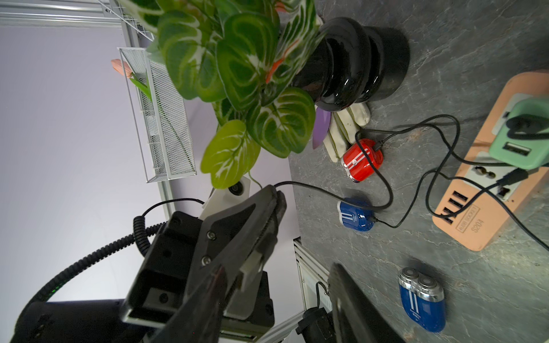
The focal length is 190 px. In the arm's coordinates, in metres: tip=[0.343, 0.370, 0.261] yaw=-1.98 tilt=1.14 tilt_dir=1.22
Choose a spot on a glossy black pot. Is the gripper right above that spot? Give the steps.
Glossy black pot: at (355, 68)
Where the gripper would land: (497, 175)
Gap right in the image ≈ -0.133 m
Gap up in the image ≈ 0.074 m
Image right, in the arm's axes = (cos(yaw), sin(yaw)) = (cos(-1.98), sin(-1.98)) = (-0.398, -0.917)
Image up, in the arm's axes = (-sin(yaw), cos(yaw)) = (0.917, -0.398)
Move = gap right × image right + gap up × image up = -0.133 × (-0.398, -0.917) + 0.074 × (0.917, -0.398) = (0.121, 0.093) m
Goal = tip + move = (0.343, 0.370) + (0.121, 0.093) = (0.464, 0.463) m
Distance to move = √(0.121² + 0.093²) = 0.153 m
Lined up (within 0.02 m)? 0.153 ≥ 0.02, so no
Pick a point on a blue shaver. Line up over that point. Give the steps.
Blue shaver: at (422, 292)
Where the gripper would land: (497, 175)
Gap right in the image ≈ -0.002 m
Gap up in the image ≈ -0.175 m
Image right, in the arm's axes = (cos(yaw), sin(yaw)) = (cos(-1.98), sin(-1.98)) = (-0.398, -0.917)
Image up, in the arm's axes = (-sin(yaw), cos(yaw)) = (0.917, -0.398)
Move = gap right × image right + gap up × image up = -0.002 × (-0.398, -0.917) + (-0.175) × (0.917, -0.398) = (-0.160, 0.071) m
Goal = tip + move = (0.343, 0.370) + (-0.160, 0.071) = (0.183, 0.441) m
Distance to move = √((-0.160)² + 0.071²) = 0.175 m
Lined up before moving (within 0.02 m)? 0.175 ≥ 0.02, so no
